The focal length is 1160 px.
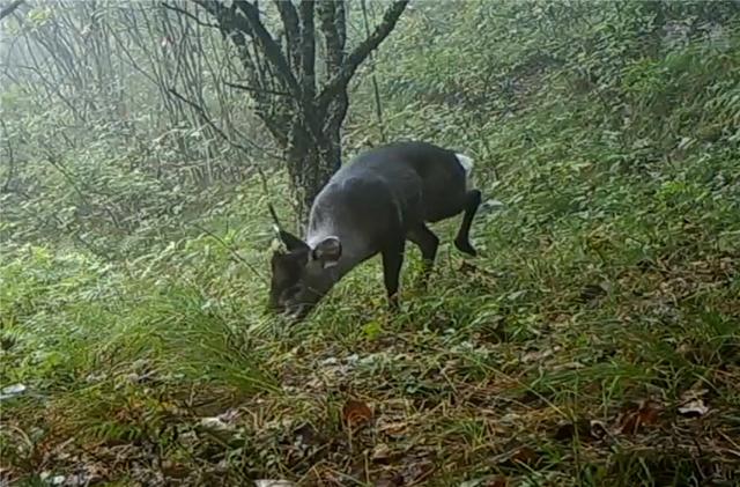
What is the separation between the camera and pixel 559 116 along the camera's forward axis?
24.0ft

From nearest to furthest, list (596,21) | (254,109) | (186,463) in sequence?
(186,463) < (254,109) < (596,21)

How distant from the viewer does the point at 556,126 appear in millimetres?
7141

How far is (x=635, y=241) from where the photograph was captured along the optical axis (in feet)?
14.5

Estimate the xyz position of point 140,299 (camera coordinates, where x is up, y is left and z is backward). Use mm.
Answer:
(-226, 936, -4727)

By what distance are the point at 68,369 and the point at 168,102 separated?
558cm

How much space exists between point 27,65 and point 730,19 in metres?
5.86

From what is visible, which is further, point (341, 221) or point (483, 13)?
point (483, 13)

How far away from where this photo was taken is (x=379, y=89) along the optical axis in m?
8.77

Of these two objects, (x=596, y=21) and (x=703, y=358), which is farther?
(x=596, y=21)

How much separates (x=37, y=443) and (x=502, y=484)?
137 cm

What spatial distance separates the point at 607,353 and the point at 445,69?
5.84 meters

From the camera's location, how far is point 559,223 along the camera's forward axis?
17.3ft

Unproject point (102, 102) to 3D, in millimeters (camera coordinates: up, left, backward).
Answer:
(1194, 2266, -9812)

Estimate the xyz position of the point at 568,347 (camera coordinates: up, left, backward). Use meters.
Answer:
(-0.29, -0.54, -3.18)

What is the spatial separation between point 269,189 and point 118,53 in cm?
317

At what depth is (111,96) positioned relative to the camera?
9789 millimetres

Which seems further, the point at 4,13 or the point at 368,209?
the point at 4,13

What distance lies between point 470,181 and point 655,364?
2789mm

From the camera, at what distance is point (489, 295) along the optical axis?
13.2ft

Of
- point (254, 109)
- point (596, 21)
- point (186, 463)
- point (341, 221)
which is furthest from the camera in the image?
point (596, 21)

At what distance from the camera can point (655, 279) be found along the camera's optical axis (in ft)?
12.8

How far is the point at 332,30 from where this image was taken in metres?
5.55
